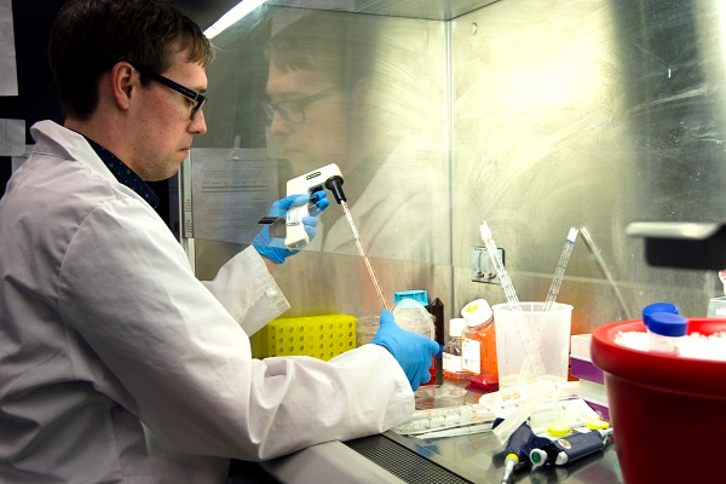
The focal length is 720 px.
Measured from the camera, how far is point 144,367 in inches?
41.8

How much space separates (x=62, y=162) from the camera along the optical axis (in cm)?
124

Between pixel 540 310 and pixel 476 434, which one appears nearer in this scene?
pixel 476 434

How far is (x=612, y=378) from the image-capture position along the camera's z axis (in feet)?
2.13

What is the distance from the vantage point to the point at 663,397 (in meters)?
0.60

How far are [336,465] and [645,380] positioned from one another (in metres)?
0.62

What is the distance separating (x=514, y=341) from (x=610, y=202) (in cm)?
37

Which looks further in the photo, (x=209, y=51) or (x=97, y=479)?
(x=209, y=51)

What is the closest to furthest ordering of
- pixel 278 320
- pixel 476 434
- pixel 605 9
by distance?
pixel 476 434 → pixel 605 9 → pixel 278 320

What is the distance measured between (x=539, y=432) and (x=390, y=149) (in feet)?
3.39

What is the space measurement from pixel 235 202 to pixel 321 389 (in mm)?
919

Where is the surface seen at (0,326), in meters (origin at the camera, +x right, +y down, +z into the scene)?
(-0.59, 0.14, 1.17)

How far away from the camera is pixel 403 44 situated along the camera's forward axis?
205 cm

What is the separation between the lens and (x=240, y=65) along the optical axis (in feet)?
6.40

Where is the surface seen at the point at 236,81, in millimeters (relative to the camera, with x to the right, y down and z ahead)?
(-345, -438, 1958)

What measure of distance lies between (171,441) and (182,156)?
2.04 ft

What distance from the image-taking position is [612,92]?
1571 mm

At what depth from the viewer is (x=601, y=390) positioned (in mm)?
1392

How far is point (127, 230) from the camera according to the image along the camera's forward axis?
1.10m

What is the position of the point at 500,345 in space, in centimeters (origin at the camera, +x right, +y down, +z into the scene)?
(31, 23, 161)

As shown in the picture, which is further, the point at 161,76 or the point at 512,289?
the point at 512,289

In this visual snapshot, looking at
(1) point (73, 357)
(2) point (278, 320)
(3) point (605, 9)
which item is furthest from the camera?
(2) point (278, 320)

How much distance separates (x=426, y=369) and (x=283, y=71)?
0.95m
